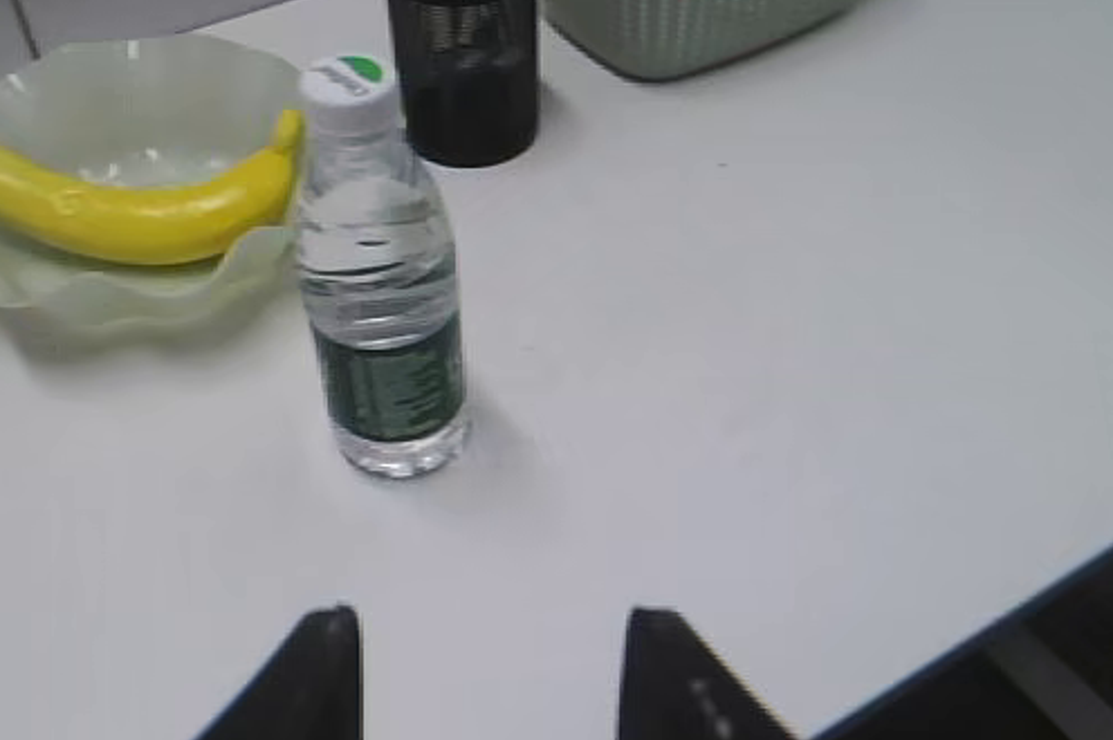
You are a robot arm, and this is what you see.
> Check this for me: is the bottle wider than 10 centimeters?
A) Yes B) No
B)
> To put the bottle at the pen holder at (465, 39), which way in the frame must it move? Pick up or down.
A) up B) down
A)
> To get the bottle to the horizontal middle of the wrist-camera image, which way does it need to be moved sideways?
A) left B) right
B)
> Is the bottle farther from the camera or closer to it than the pen holder at (465, 39)?
A) closer B) farther
A)
